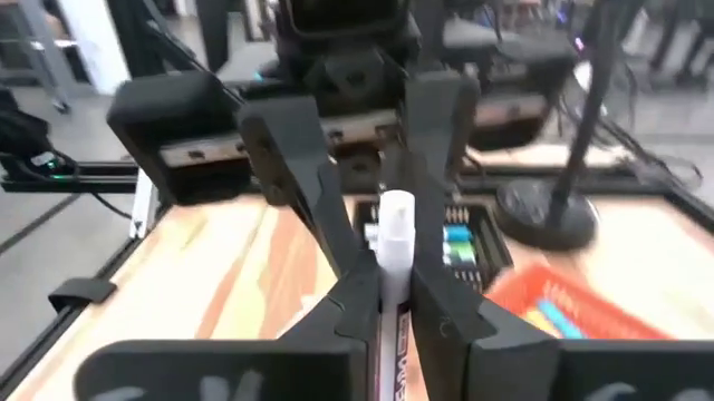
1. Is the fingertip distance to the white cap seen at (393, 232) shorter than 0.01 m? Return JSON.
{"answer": false}
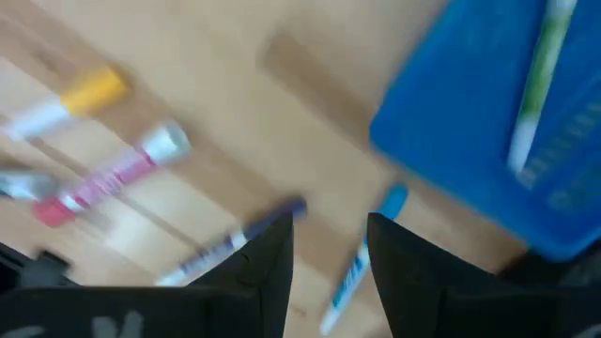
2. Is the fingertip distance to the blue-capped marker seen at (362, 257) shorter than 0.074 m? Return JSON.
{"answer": false}
